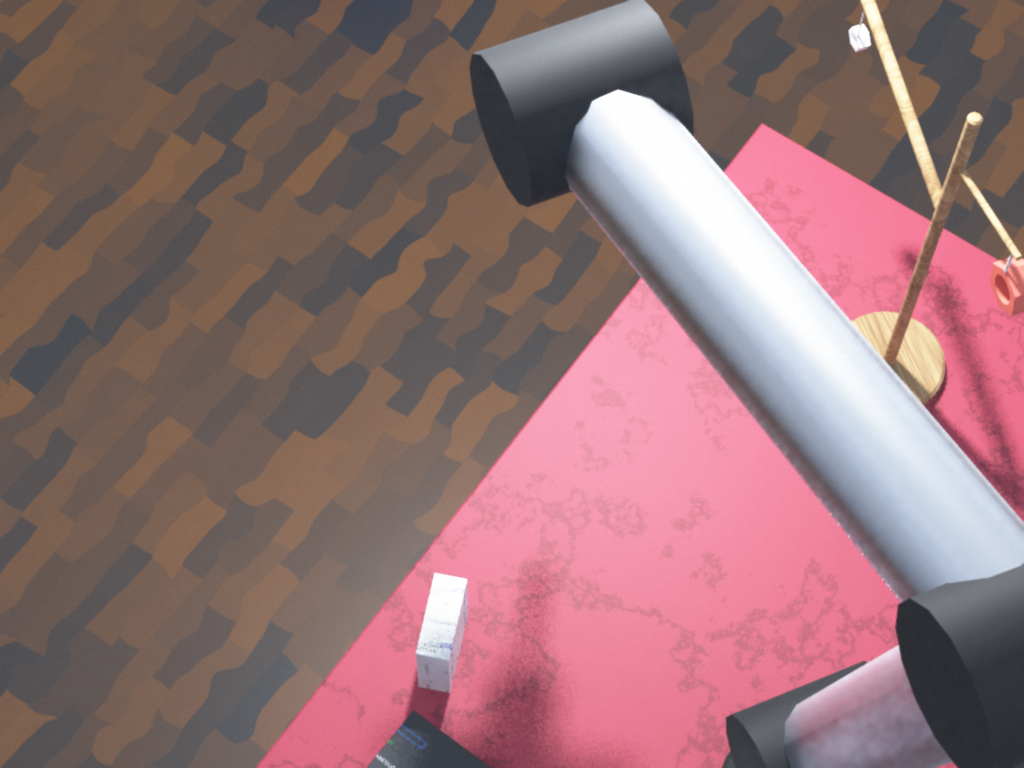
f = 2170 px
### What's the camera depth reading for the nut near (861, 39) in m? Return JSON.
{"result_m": 1.85}

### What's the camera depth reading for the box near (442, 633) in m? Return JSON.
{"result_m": 1.81}

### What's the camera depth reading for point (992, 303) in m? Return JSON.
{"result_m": 2.06}

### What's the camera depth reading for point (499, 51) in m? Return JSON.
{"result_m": 1.40}

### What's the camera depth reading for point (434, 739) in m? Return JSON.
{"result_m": 1.83}

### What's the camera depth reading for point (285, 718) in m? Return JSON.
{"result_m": 2.55}

